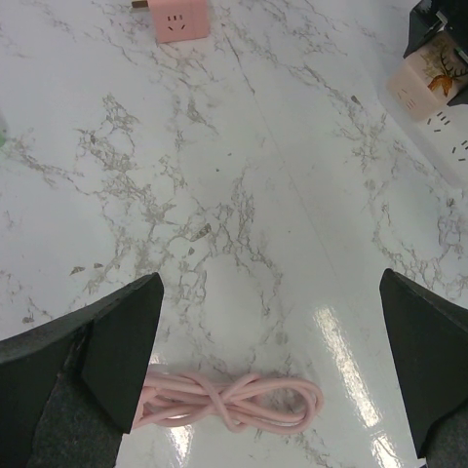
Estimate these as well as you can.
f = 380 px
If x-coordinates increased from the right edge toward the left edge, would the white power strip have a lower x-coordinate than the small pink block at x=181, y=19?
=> yes
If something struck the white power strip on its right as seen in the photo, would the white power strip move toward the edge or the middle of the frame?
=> the middle
